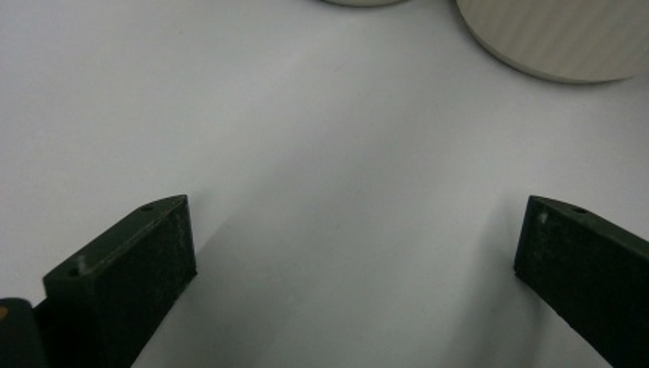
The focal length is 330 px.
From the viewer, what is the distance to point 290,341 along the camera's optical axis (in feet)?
0.290

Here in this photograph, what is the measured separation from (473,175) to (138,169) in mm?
111

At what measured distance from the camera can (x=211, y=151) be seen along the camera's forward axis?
0.114m

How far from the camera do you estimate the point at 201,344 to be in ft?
0.289

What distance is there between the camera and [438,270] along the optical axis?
0.096 meters

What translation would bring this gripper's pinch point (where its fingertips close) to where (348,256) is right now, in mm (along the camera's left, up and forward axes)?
(3, -14, -16)

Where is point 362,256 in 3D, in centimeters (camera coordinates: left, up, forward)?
(-1.1, -2.1, 9.8)

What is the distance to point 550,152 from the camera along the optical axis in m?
0.112

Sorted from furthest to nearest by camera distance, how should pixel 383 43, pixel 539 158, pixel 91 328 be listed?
pixel 383 43 → pixel 539 158 → pixel 91 328

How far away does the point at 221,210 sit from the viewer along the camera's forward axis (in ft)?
0.343

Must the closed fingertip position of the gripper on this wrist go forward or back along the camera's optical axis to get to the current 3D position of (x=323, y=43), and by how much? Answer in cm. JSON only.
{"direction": "forward", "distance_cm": 2.1}

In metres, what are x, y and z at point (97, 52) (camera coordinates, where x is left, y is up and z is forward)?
(0.093, 0.053, 0.134)

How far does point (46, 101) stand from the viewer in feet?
0.406

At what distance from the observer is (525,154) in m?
0.112

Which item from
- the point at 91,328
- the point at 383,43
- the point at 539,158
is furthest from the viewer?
the point at 383,43

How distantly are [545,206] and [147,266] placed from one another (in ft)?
0.286

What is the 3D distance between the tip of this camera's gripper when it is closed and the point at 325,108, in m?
0.037

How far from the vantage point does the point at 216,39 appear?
13.7 centimetres

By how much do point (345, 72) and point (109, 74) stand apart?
0.302ft

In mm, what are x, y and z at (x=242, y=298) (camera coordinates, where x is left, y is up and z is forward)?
(23, -32, 93)

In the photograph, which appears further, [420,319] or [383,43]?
[383,43]

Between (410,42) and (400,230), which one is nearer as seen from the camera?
(400,230)

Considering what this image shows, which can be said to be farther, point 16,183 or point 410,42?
point 410,42

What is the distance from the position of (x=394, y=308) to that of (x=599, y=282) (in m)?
0.046

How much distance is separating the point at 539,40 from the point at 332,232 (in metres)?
0.095

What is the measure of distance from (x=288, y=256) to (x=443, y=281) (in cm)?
4.5

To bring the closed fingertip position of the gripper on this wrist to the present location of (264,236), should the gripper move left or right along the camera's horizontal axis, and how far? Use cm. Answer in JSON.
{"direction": "left", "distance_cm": 2.8}
